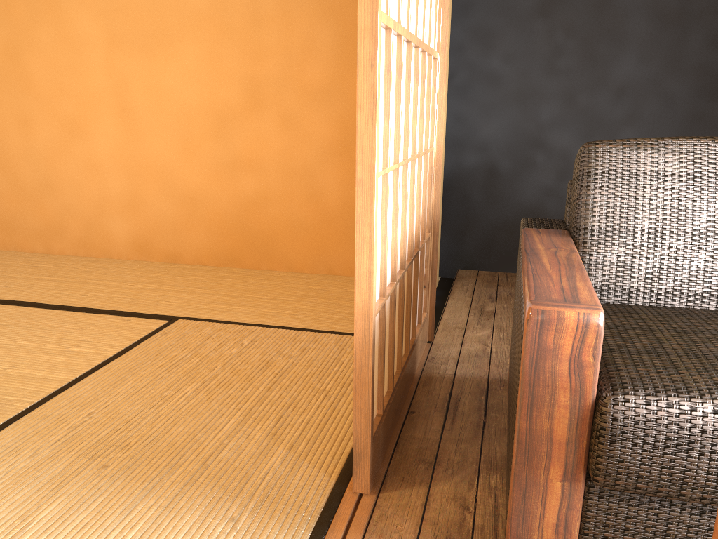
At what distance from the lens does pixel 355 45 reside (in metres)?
2.89

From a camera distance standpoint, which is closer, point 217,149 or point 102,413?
point 102,413

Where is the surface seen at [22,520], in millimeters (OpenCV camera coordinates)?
(-700, 495, 1292)

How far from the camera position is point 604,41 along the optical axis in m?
2.91

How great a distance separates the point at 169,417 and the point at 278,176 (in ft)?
5.53

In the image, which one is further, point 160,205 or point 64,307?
point 160,205

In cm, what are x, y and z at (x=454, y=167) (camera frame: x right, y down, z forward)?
(49, -59, 322)

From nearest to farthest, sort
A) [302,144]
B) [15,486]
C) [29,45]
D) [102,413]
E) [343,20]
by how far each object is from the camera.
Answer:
[15,486]
[102,413]
[343,20]
[302,144]
[29,45]

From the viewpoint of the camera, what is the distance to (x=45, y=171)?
11.3 ft

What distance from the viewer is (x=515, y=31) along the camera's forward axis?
299cm

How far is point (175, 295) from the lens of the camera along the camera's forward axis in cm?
283

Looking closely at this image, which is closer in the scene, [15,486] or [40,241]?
[15,486]

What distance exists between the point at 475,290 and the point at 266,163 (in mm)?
1218

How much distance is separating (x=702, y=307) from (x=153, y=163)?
272cm

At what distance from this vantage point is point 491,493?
140 cm

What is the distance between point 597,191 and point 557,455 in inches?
29.7

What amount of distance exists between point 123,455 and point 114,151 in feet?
7.31

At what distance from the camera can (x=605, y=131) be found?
301 cm

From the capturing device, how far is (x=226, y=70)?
3.06 meters

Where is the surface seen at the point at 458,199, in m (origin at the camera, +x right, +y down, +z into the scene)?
(0.52, -0.43, 3.26)

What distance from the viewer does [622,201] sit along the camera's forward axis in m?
1.52

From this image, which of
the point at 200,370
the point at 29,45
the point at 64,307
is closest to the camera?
the point at 200,370

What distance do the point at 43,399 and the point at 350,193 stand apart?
5.66 ft
